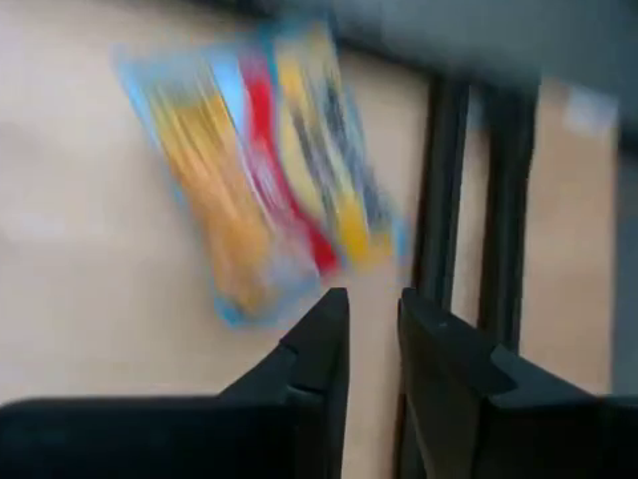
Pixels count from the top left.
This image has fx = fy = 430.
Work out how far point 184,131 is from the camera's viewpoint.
214mm

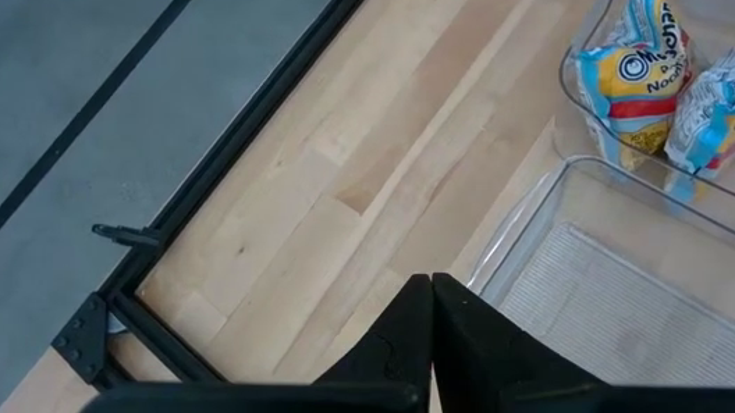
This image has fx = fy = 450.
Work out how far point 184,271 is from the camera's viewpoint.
440mm

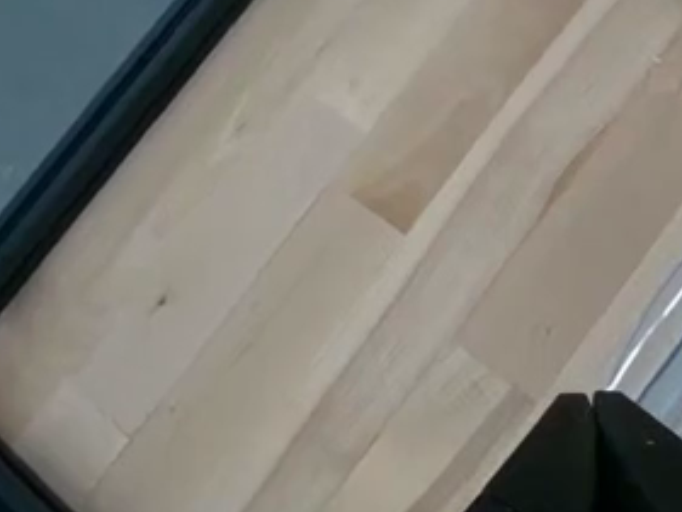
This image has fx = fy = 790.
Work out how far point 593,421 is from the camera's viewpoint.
89mm

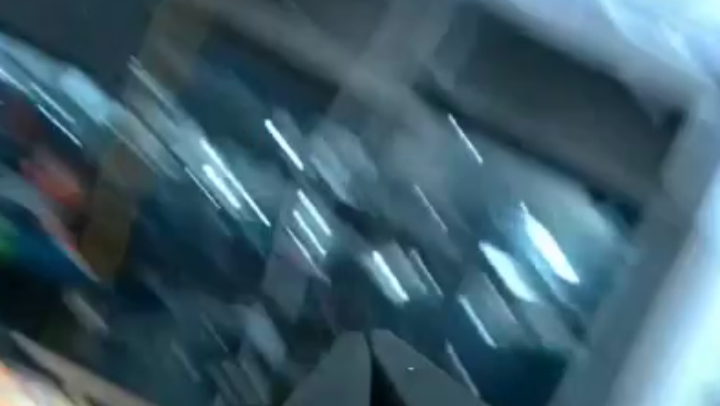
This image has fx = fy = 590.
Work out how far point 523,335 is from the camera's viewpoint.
2224mm

